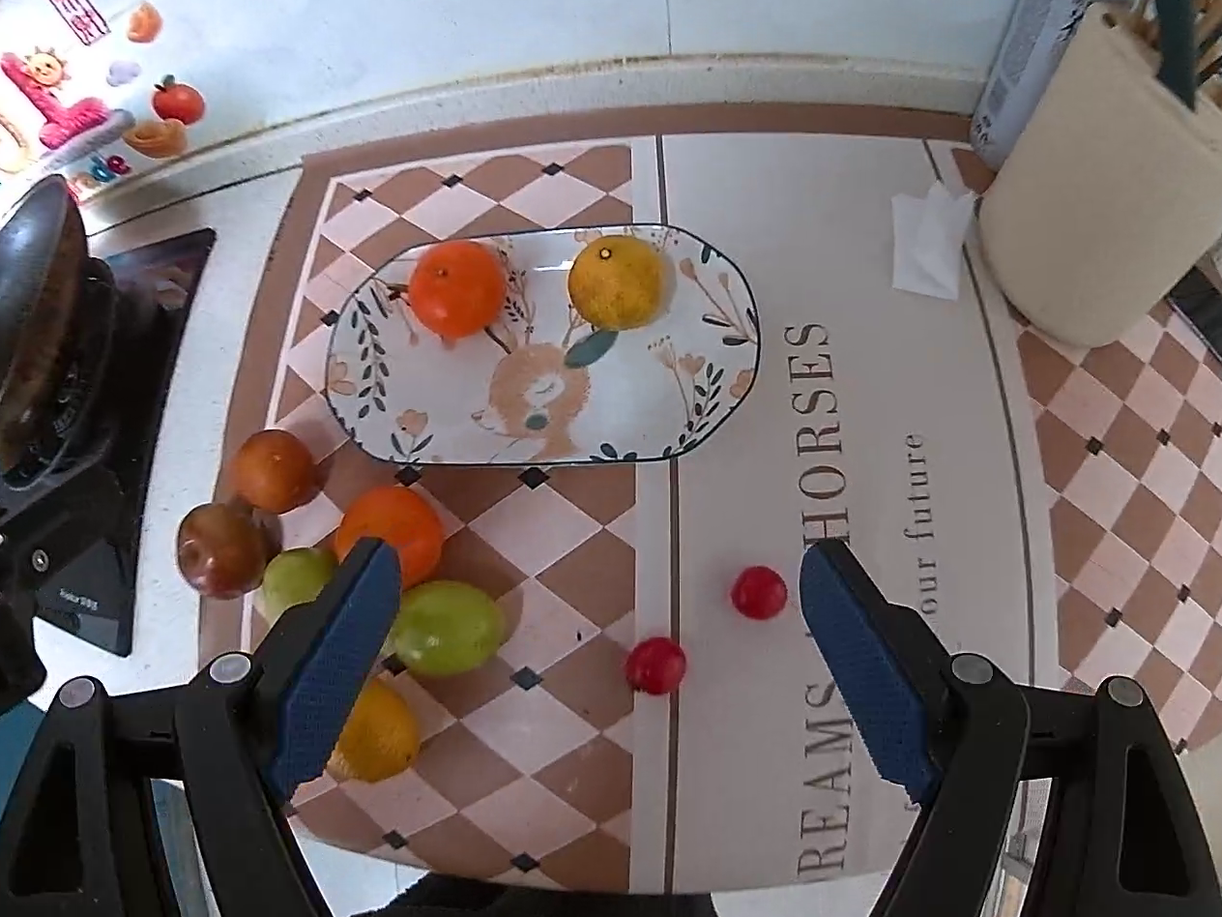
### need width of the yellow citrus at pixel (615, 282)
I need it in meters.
Approximately 0.061 meters.

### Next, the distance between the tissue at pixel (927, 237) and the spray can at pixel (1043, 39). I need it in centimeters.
~18.4 centimeters

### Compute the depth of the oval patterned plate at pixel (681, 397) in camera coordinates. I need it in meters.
The depth is 0.359 meters.

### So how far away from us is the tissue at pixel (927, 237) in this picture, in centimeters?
36.4 centimeters or so.

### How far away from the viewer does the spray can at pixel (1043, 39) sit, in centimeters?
27.8 centimeters, roughly.

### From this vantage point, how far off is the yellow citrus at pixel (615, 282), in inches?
13.3 inches, roughly.

